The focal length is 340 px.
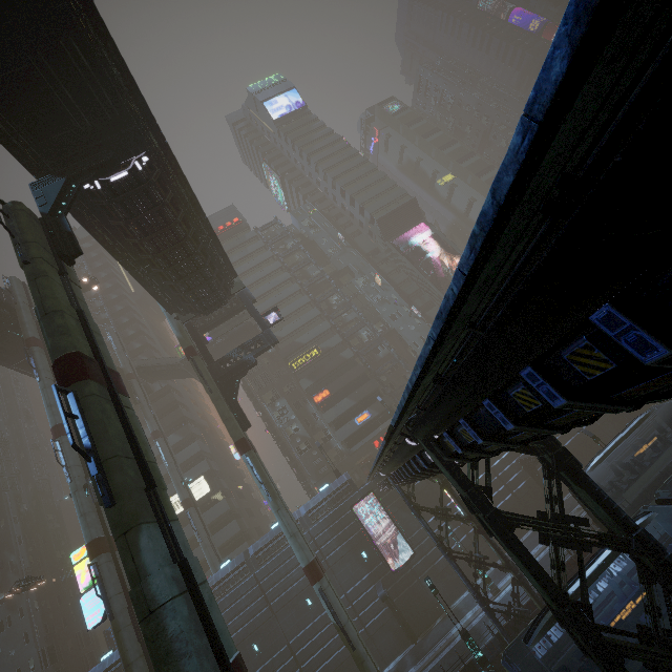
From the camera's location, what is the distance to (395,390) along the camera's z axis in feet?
160

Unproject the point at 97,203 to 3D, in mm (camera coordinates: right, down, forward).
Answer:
(-11219, -6239, 15781)

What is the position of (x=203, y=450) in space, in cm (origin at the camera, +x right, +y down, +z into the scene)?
(-1906, 1650, 4822)

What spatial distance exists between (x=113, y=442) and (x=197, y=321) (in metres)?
24.9

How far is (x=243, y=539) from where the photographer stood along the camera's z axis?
143ft

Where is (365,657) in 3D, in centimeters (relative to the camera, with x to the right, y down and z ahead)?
(164, 1766, 1844)

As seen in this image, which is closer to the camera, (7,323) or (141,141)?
(141,141)

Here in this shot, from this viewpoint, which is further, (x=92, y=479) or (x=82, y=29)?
(x=82, y=29)

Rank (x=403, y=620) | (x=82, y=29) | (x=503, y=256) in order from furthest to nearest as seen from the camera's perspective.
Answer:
(x=403, y=620) > (x=82, y=29) > (x=503, y=256)

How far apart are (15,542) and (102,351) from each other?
5734cm

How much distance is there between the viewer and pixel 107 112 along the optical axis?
46.9 ft

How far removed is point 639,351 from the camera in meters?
2.59

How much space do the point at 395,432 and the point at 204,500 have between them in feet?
144

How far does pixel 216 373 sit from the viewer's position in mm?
27406

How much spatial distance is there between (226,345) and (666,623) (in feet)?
154

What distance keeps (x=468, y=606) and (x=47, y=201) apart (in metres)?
37.6

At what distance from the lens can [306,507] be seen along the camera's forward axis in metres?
33.8

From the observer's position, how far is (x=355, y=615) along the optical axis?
29188 millimetres

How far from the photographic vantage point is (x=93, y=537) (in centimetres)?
2161

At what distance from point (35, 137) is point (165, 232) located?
20.2ft

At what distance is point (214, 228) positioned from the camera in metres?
63.3

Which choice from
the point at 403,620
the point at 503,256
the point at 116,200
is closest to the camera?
the point at 503,256

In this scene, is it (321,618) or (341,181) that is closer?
(321,618)
